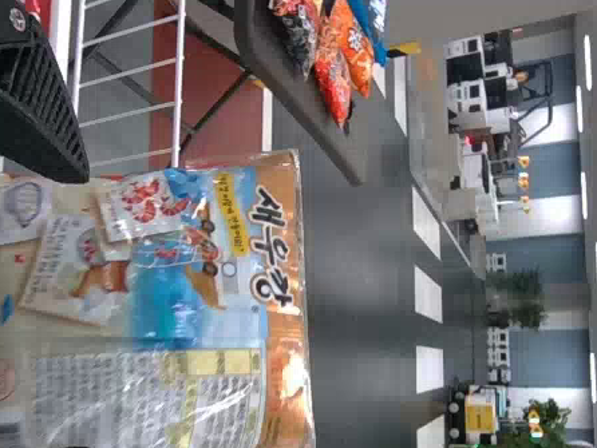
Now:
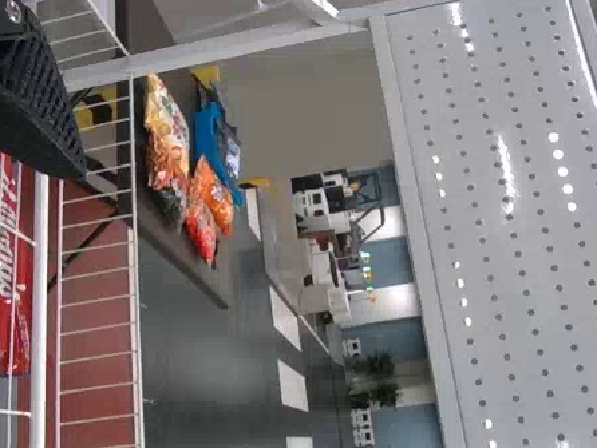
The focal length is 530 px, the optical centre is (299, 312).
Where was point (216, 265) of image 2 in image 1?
[349, 131]
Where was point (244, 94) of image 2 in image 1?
out of view
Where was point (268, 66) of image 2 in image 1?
out of view
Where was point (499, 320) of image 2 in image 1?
out of view
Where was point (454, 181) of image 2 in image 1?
out of view
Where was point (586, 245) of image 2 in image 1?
out of view
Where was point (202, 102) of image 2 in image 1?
out of view
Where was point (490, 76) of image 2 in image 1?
out of view
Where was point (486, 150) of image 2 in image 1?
out of view
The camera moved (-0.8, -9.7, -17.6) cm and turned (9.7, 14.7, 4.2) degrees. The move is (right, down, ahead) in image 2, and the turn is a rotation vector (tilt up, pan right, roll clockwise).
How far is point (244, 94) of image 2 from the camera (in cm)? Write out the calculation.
Same point in image 1: out of view, so can't triangulate
Depth ≈ 208.5 cm
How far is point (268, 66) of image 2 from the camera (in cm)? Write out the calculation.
Same point in image 1: out of view, so can't triangulate
Depth ≈ 197.9 cm
